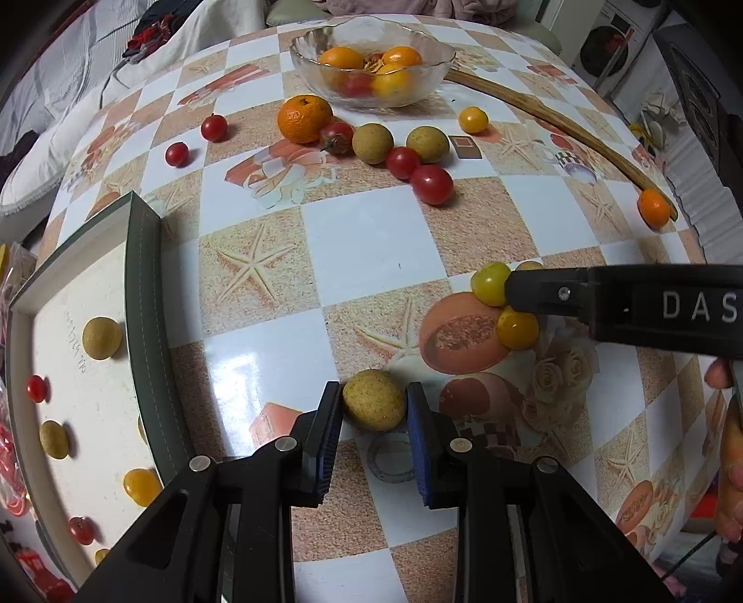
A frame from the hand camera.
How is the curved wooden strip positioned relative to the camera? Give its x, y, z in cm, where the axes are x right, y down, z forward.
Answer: (17.8, -18.6, 18.8)
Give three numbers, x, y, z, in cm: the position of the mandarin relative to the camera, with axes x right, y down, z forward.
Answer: (-4.3, -12.3, 14.3)
